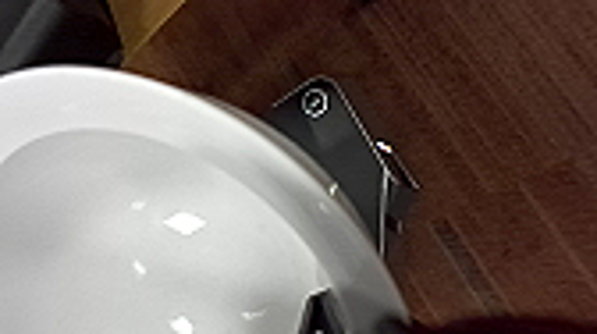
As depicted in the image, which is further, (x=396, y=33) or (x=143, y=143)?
(x=396, y=33)

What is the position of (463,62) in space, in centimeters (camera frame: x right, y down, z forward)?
(41.0, -25.9, 79.2)

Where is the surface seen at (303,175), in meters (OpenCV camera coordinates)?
(0.002, 0.004, 0.129)

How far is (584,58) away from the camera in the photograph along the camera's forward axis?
70.2 centimetres

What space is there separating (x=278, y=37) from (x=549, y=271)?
951mm

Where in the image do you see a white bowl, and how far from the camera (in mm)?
[151, 222], 180 mm

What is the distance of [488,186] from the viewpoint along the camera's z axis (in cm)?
80.5

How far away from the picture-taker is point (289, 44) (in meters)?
0.967

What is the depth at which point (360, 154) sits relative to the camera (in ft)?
2.041

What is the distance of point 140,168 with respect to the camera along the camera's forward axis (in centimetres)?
17.4

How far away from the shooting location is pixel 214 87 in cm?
109.9

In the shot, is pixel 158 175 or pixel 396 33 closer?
pixel 158 175

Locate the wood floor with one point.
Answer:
[499,108]

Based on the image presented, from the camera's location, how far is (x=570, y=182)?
73.7 cm

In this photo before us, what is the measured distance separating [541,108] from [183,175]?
856 mm

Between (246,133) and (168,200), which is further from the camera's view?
(168,200)

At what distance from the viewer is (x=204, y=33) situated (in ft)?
3.579

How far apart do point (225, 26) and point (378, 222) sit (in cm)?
81.8

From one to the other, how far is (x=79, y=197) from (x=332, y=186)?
5.54 inches
